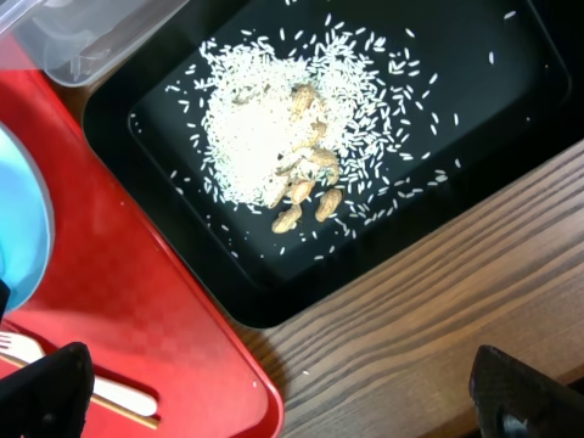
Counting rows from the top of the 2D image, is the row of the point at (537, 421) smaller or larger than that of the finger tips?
larger
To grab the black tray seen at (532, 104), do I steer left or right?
right
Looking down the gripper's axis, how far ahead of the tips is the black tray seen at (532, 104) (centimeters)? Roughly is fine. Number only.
18
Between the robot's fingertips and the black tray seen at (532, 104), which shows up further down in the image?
the robot's fingertips
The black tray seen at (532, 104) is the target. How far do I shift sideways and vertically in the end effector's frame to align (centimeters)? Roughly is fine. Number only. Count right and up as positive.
[16, 3]
